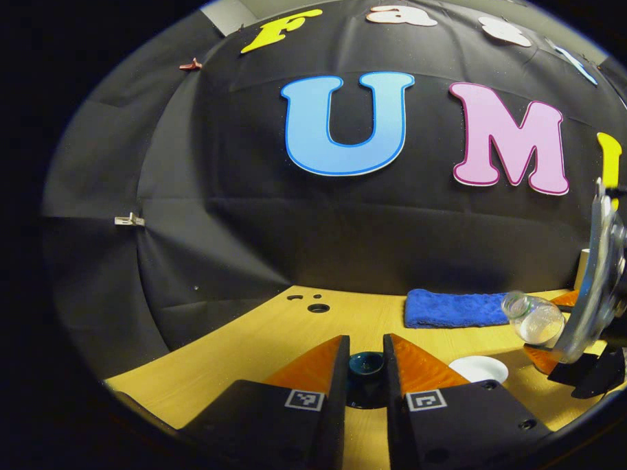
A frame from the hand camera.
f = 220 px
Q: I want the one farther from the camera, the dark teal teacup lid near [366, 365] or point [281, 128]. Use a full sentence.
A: Measured from the camera, the farther of the dark teal teacup lid near [366, 365] and point [281, 128] is point [281, 128].
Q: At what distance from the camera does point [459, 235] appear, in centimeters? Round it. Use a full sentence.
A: From where the picture was taken, point [459, 235] is about 41 cm away.
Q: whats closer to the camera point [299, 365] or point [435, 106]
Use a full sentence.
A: Of point [299, 365] and point [435, 106], nearest the camera position is point [299, 365].
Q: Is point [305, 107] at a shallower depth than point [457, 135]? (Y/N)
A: N
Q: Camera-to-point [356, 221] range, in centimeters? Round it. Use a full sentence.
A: Seen from the camera, point [356, 221] lies at a depth of 50 cm.
